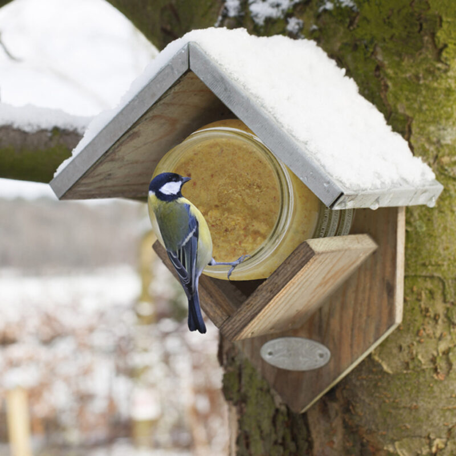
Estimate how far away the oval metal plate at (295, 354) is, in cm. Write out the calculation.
Endpoints: (260, 351), (330, 356)
Physical size ~ 3.5 cm
Size in the image = sqrt((330 - 260)**2 + (356 - 351)**2) = 70 px
Focal length ~ 2250 px
Depth = focal length * physical size / size in the image = 2250 * 3.5 / 70 = 112.5 cm
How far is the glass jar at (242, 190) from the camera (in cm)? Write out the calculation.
Endpoints: (195, 130), (272, 273)
Physical size ~ 7.5 cm
Size in the image = sqrt((272 - 195)**2 + (273 - 130)**2) = 162 px
Depth = focal length * physical size / size in the image = 2250 * 7.5 / 162 = 104.2 cm
